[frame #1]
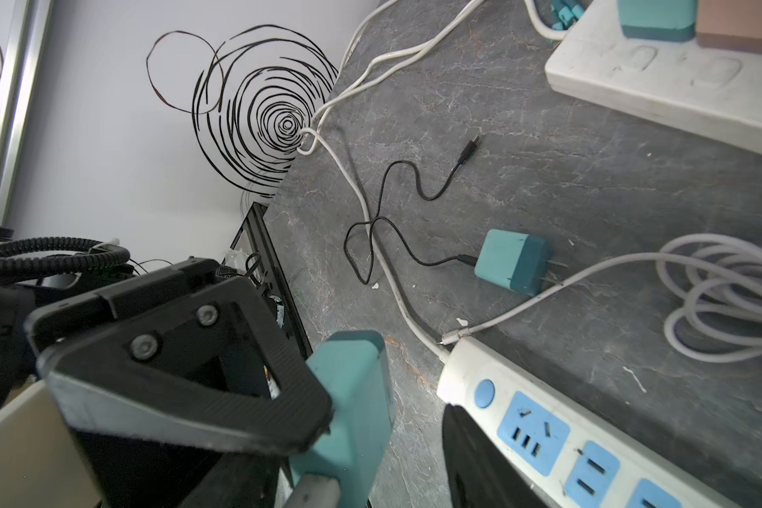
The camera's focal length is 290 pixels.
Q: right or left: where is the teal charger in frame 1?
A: Right
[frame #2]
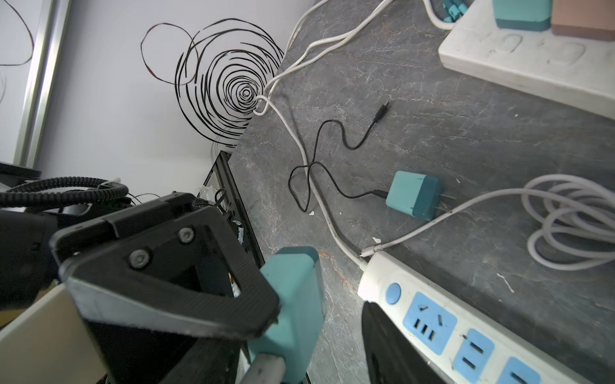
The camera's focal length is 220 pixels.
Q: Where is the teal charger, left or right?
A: Right
